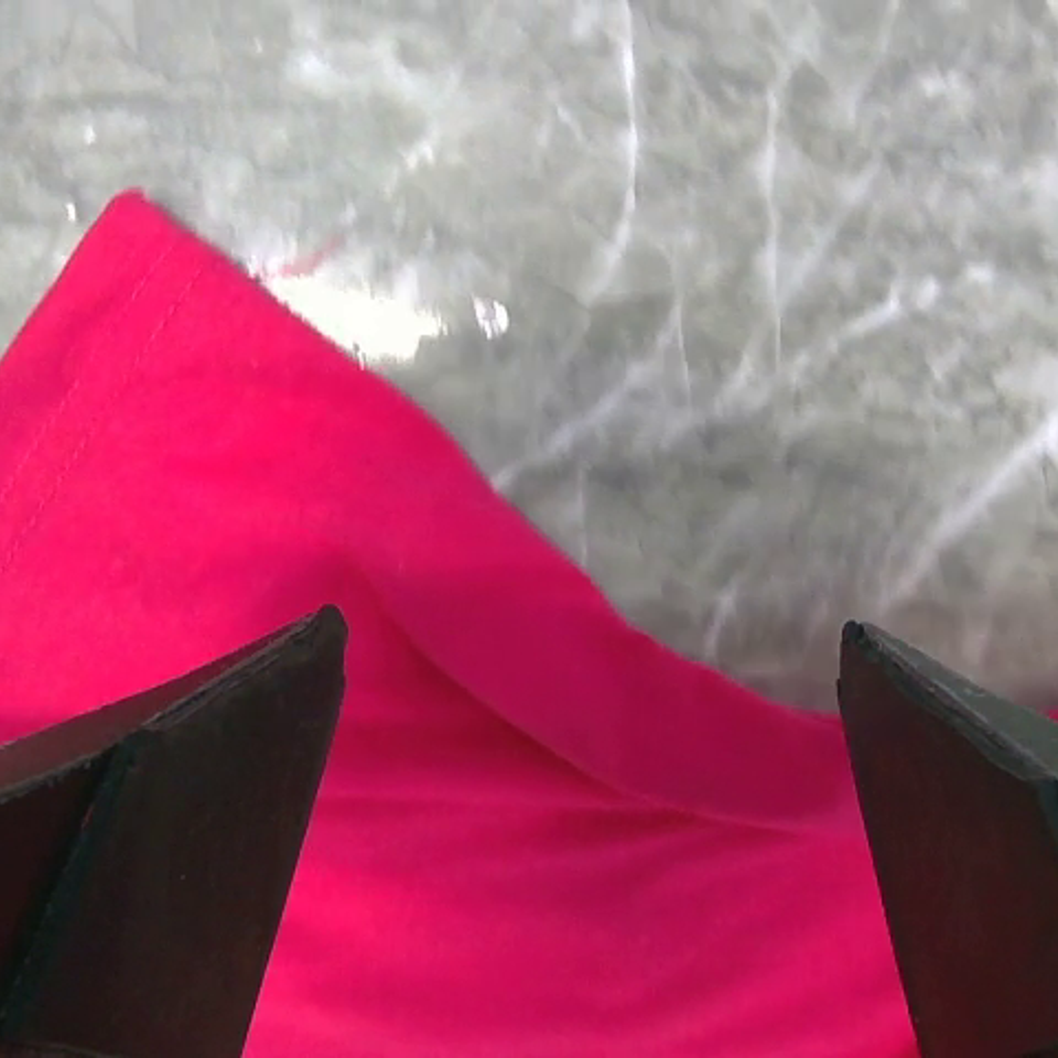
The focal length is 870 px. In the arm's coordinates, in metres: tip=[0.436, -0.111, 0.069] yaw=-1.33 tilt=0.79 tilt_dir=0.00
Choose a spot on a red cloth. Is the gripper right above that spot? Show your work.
Red cloth: pixel (585, 849)
Where the gripper would land: (551, 590)
Error right in the image ~ 0.008 m
Error up in the image ~ -0.062 m
Image right, in the arm's axes = (cos(yaw), sin(yaw)) = (cos(-1.33), sin(-1.33)) = (0.238, -0.971)
Image up, in the arm's axes = (-sin(yaw), cos(yaw)) = (0.971, 0.238)
Move = error right * image right + error up * image up = 0.008 * (0.238, -0.971) + (-0.062) * (0.971, 0.238) = (-0.058, -0.023) m
Target = tip + move = (0.436, -0.111) + (-0.058, -0.023) = (0.378, -0.134) m
Length of the move = sqrt((-0.058)**2 + (-0.023)**2) = 0.062 m
Lined up (within 0.02 m)? 0.062 >= 0.02, so no
